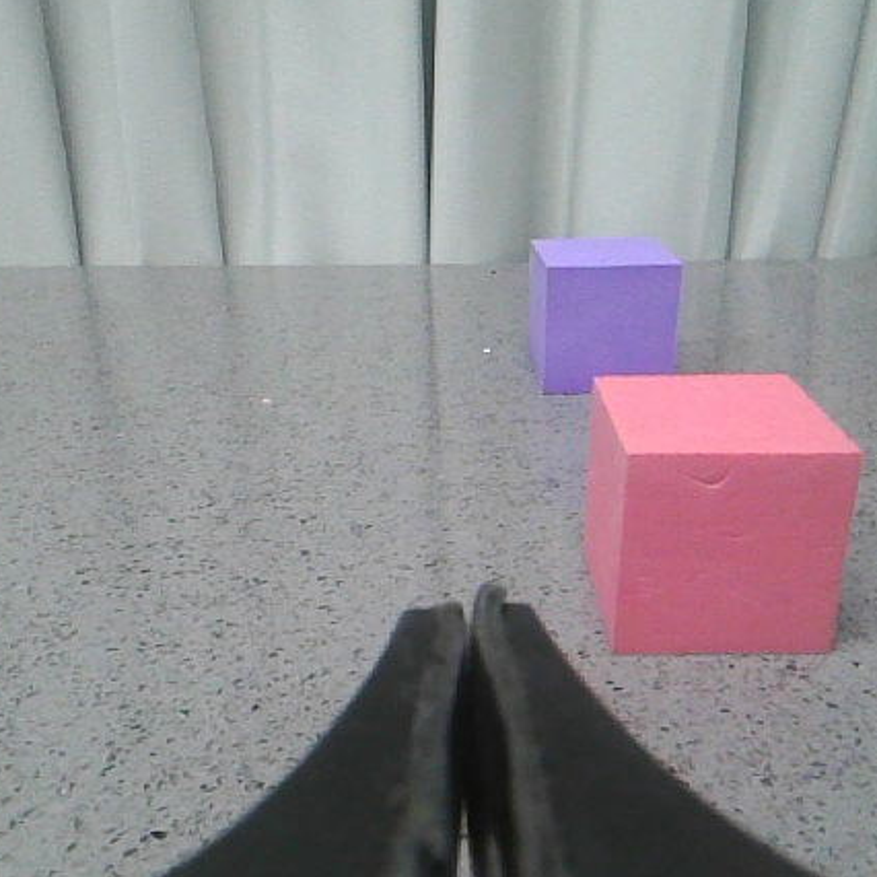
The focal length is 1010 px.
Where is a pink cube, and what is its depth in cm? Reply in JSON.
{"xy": [721, 474], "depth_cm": 25.2}
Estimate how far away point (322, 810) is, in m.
0.074
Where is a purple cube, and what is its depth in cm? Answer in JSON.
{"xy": [602, 313], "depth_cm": 44.9}
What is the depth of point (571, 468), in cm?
38.7
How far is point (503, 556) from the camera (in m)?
0.324
